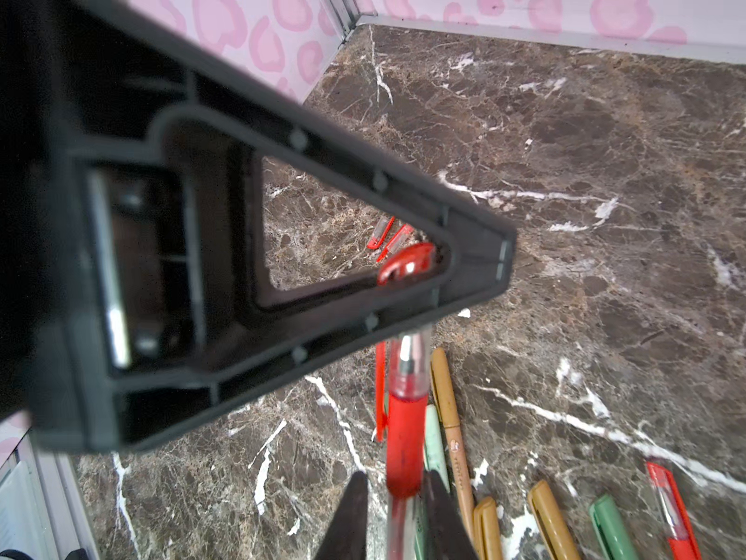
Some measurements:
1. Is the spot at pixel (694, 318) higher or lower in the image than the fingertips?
higher
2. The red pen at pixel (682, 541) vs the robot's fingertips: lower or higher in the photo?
lower
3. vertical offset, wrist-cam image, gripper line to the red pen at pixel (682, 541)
down 11.9 centimeters
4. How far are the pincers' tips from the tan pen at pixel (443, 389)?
16.7 centimeters
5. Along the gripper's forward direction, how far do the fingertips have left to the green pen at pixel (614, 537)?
4.4 centimeters
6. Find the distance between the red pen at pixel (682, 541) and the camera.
18.1 centimeters
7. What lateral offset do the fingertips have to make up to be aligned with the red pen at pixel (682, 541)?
right 16.8 centimeters
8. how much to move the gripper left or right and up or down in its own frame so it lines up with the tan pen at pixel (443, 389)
right 4.1 centimeters; down 9.9 centimeters
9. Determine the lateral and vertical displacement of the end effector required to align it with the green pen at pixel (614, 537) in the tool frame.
right 13.5 centimeters; down 12.8 centimeters
